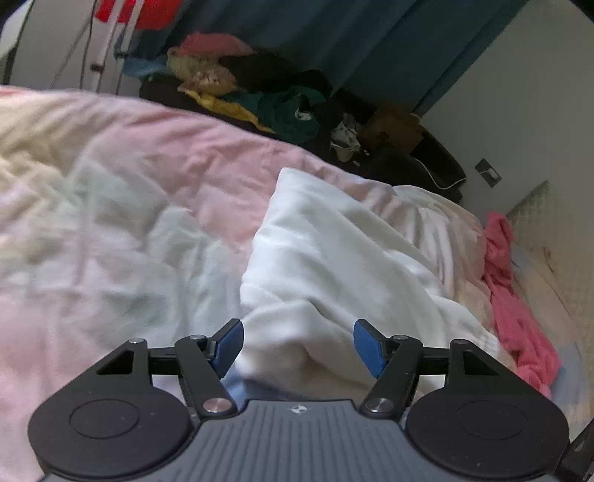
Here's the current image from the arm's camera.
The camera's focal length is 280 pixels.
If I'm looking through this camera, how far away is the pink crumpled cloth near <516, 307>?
0.657 m
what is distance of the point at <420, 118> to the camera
1.759 m
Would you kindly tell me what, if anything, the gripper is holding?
The gripper doesn't appear to be holding anything, as its fingers are open in front of the white cloth.
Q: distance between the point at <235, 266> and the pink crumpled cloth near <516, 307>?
0.827 m
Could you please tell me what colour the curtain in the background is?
Dark blue
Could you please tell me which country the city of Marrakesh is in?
Marrakesh is in Morocco.
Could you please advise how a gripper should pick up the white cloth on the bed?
Pinch a raised fold gently and lift slowly so that the fabric doesn't snag or pull the bedding along.
